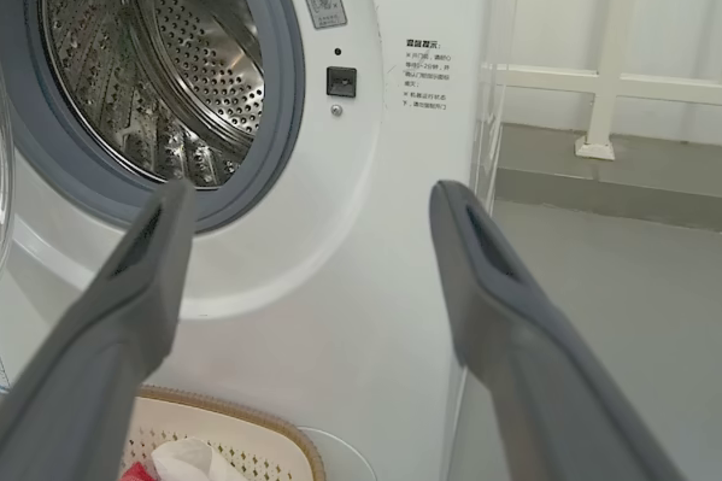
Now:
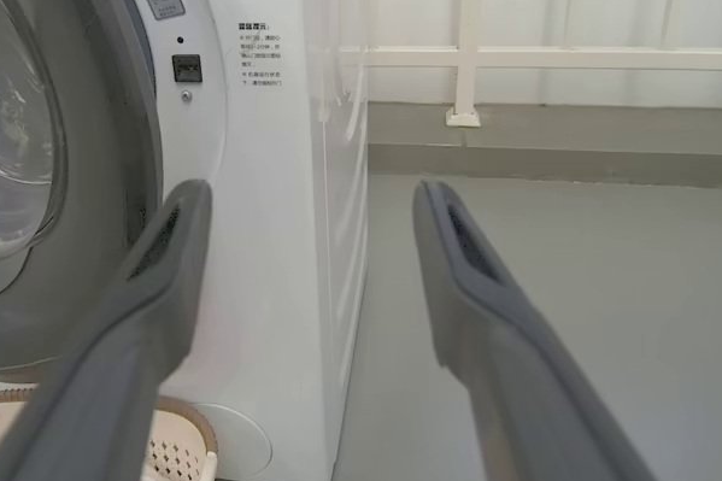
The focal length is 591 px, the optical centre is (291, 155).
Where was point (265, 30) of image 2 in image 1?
[435, 49]
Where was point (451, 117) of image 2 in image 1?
[581, 147]
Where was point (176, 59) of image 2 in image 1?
[330, 71]
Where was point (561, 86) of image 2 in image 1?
[709, 124]
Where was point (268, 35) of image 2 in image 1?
[437, 54]
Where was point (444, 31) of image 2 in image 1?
[581, 54]
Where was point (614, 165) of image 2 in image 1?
out of view
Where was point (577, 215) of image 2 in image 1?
[721, 270]
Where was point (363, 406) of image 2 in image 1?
[470, 452]
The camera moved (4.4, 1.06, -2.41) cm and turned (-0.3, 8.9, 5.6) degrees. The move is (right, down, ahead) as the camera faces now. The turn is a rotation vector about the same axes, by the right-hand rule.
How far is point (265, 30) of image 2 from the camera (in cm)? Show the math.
Match in image 1: (435, 49)
Lens distortion: small
With the camera's turn undone = (435, 49) rotated by (0.3, -8.9, -5.6) degrees = (330, 40)
Disparity in x = 330 - 265 = 65 px
Pixels from centre = 330 - 291 = 39 px
Depth = (focal length * move right - pixels from centre * move ahead) / disparity = (591 * 4.4 - 39 * (-2.41)) / 65 = (2600.4 - (-93.99)) / 65 = 2694.39 / 65 = 41.5 cm
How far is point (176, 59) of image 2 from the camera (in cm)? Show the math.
Match in image 1: (330, 71)
Lens distortion: small
With the camera's turn undone = (330, 71) rotated by (0.3, -8.9, -5.6) degrees = (230, 69)
Disparity in x = 230 - 176 = 54 px
Pixels from centre = 230 - 291 = -61 px
Depth = (focal length * move right - pixels from centre * move ahead) / disparity = (591 * 4.4 - (-61) * (-2.41)) / 54 = (2600.4 - 147.01) / 54 = 2453.39 / 54 = 45.4 cm
